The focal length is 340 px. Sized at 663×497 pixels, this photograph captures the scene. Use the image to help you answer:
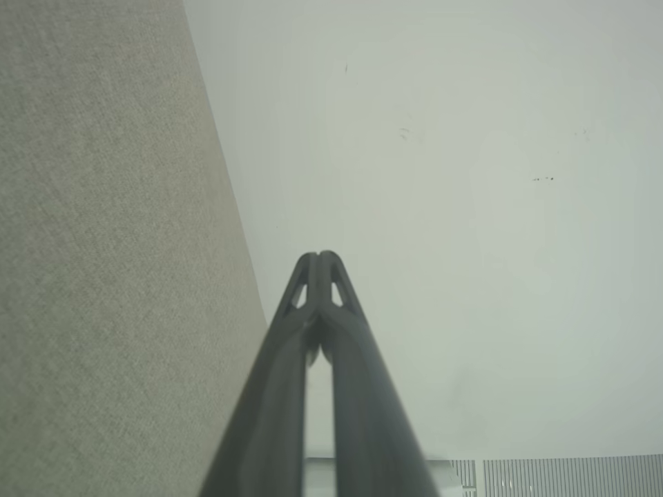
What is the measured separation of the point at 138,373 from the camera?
216 millimetres

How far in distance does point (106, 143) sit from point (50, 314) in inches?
3.92

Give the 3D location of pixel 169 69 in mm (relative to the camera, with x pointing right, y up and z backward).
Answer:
(-134, 149, -275)

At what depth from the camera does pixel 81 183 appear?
17.5 centimetres

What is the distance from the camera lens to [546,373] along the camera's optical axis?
88.3cm

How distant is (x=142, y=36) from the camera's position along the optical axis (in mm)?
235

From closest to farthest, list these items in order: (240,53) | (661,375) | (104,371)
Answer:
(104,371), (240,53), (661,375)

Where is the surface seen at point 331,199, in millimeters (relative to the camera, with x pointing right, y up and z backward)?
(0, 96, -648)

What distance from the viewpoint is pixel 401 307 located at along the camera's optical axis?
81.8cm

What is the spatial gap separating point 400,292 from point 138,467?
25.20 inches

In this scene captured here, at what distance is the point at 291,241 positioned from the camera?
0.703 m

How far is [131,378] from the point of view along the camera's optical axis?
0.689ft

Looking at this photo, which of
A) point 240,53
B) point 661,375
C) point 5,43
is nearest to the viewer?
point 5,43

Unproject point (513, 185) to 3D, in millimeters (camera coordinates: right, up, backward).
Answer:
(346, 121, -634)

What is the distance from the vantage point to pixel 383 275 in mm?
761

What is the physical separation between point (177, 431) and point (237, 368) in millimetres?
130

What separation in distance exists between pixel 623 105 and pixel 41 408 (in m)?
0.805

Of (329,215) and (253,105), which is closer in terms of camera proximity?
(253,105)

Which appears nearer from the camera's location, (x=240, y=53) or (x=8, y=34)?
(x=8, y=34)

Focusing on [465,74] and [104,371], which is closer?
[104,371]

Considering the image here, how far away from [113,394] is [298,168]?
480mm

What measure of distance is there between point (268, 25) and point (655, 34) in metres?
0.591

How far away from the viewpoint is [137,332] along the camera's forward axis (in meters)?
0.217
